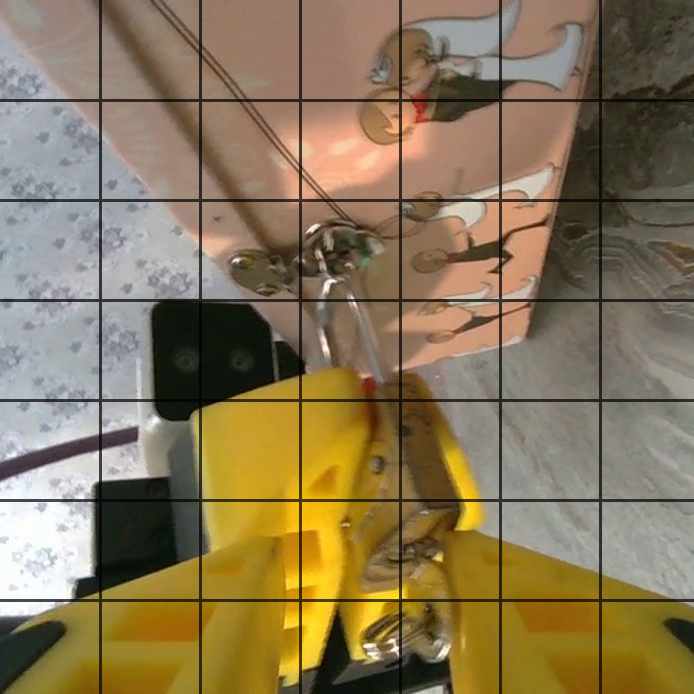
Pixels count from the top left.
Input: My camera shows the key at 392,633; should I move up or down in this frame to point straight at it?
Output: Down.
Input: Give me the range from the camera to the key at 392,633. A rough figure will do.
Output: 12 cm.
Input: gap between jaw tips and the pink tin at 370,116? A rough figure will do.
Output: 8 cm.
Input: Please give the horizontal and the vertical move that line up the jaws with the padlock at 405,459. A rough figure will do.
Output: Right 1 cm / up 2 cm.
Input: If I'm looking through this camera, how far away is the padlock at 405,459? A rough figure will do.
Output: 9 cm.
